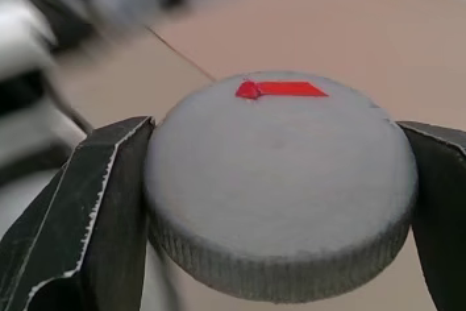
The real-world width of the silver-grey lid is close to 0.044 m.
From where the picture was taken, the silver-grey lid is about 0.084 m away.
